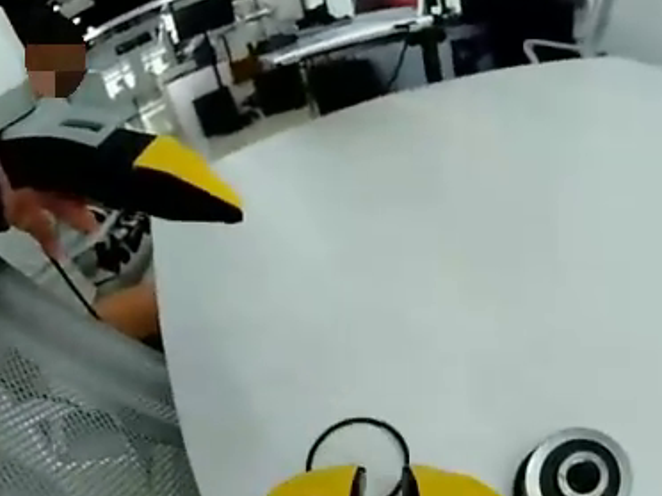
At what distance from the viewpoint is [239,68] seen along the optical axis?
3.44m

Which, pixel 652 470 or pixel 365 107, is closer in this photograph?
pixel 652 470

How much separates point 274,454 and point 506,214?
0.21 m

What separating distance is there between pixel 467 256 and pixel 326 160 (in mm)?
211

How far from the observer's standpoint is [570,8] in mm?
1447

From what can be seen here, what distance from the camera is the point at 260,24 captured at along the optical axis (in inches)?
142.35

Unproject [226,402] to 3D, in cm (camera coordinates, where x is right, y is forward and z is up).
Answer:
(-5.5, 17.6, -7.7)

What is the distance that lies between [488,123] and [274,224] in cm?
27.3

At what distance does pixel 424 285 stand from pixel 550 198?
0.440 ft

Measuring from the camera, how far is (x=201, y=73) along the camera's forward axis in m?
3.18

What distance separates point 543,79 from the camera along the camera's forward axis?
0.54 meters

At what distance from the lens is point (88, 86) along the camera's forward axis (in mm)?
3692

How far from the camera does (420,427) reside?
0.466 ft

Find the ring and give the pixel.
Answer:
(358, 463)

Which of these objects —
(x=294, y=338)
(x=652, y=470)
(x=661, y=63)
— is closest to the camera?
(x=652, y=470)

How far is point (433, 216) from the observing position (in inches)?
10.33

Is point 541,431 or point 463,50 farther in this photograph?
point 463,50

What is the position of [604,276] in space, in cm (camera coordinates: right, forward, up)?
(15.8, 17.8, -1.4)
